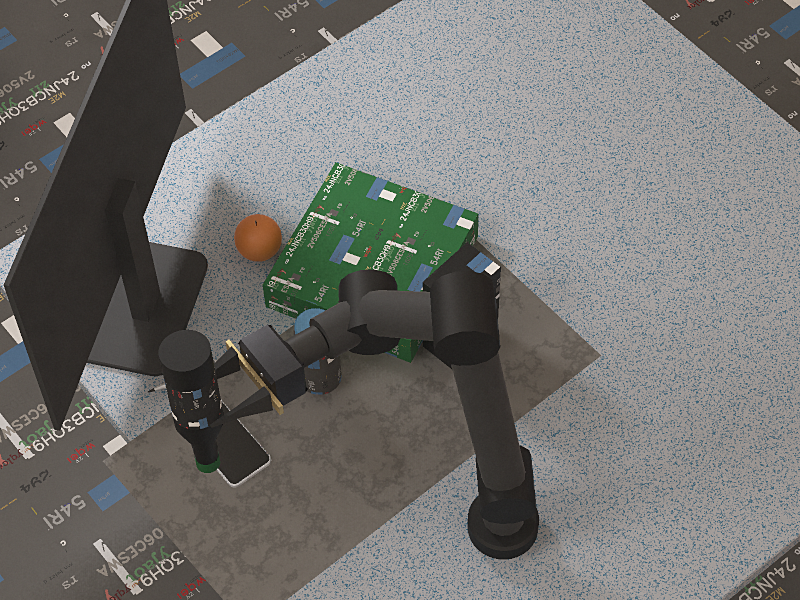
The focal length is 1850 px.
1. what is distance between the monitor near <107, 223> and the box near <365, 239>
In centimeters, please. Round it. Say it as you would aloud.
forty centimetres
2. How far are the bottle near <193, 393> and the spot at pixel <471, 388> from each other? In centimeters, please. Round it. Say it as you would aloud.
thirty-two centimetres
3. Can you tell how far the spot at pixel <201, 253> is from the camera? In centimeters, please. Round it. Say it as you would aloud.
two hundred seventy-six centimetres
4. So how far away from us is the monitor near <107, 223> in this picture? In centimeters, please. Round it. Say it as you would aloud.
two hundred fifty centimetres
